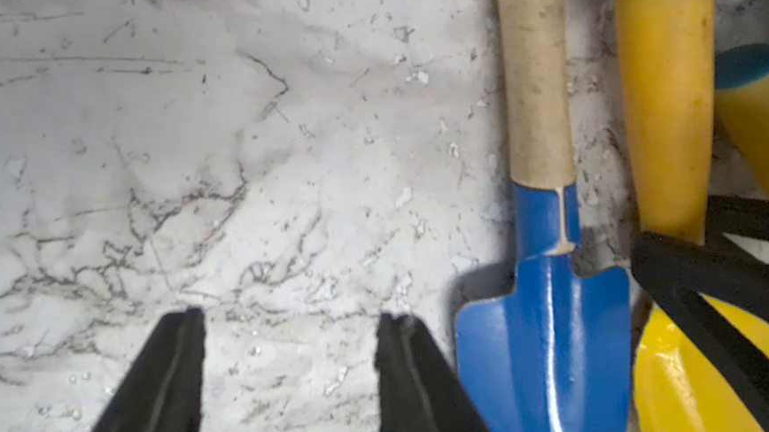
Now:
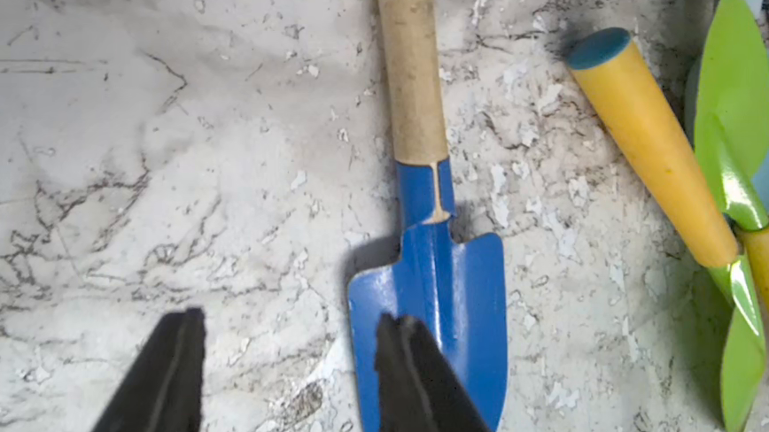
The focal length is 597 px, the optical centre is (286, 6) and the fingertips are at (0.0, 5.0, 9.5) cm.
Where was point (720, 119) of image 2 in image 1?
out of view
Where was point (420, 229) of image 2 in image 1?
[539, 259]
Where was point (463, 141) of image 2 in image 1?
[584, 160]
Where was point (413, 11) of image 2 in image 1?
[542, 16]
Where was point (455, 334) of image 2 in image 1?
[572, 376]
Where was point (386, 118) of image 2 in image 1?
[501, 132]
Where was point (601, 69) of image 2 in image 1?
[747, 89]
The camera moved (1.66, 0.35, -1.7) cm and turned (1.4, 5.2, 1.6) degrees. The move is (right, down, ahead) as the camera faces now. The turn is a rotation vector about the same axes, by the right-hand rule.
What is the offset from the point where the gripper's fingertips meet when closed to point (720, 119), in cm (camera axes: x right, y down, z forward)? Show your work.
Match in image 1: out of view, so can't triangulate
Depth by eye ≈ 27.4 cm
Right of the camera ≈ 19.9 cm
Down from the camera ≈ 4.8 cm
From the fingertips = (right, down, depth) − fingertips = (19.9, 4.8, 27.4) − (0.0, 5.0, 9.5) = (19.9, -0.2, 17.9) cm
Between the fingers? no
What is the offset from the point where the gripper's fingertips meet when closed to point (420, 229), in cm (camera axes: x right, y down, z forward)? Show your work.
Match in image 1: (539, 259)
Lens distortion: small
Without the rotation = (539, 259) rotated by (-1.4, -5.2, -1.6) degrees = (486, 261)
Parallax in x = 486 − 420 = 66 px
Pixels from centre = 486 − 286 = 200 px
Depth = (focal length × move right − pixels from centre × move ahead) ÷ parallax = (597 × 1.66 − 200 × (-1.7)) ÷ 66 = (991.02 − (-340)) ÷ 66 = 1331.02 ÷ 66 = 20.2 cm
Right of the camera ≈ 4.5 cm
Down from the camera ≈ 7.1 cm
From the fingertips = (right, down, depth) − fingertips = (4.5, 7.1, 20.2) − (0.0, 5.0, 9.5) = (4.5, 2.1, 10.7) cm
Between the fingers? no
